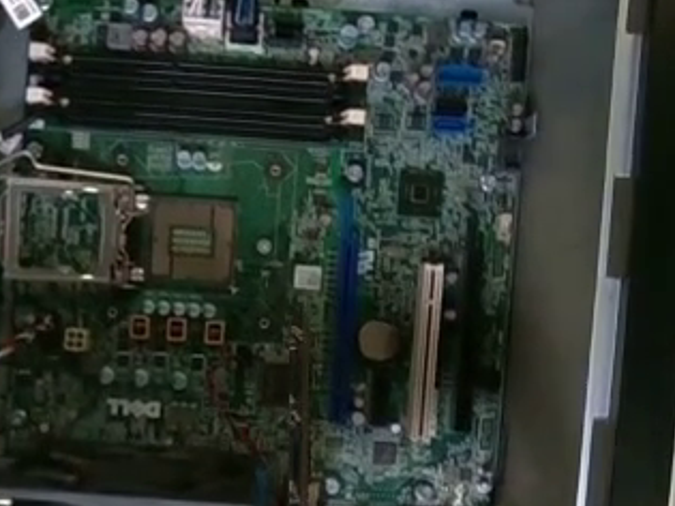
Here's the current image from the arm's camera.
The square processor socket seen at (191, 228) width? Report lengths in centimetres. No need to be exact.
4 centimetres.
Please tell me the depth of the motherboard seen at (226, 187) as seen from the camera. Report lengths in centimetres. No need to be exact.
42 centimetres.
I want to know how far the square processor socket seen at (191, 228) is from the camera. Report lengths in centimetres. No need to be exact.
41 centimetres.
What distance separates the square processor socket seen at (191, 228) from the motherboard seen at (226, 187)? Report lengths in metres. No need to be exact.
0.03 metres.
